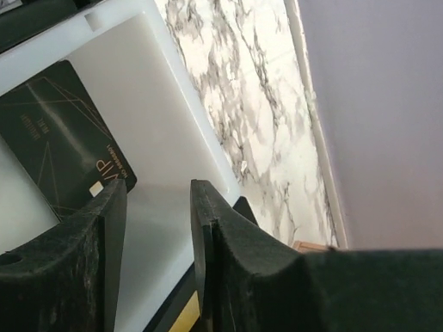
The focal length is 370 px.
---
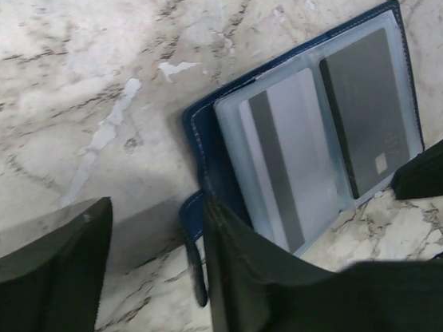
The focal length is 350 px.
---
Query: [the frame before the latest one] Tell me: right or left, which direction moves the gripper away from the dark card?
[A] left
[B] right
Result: B
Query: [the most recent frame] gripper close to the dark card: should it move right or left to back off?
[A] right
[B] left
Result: B
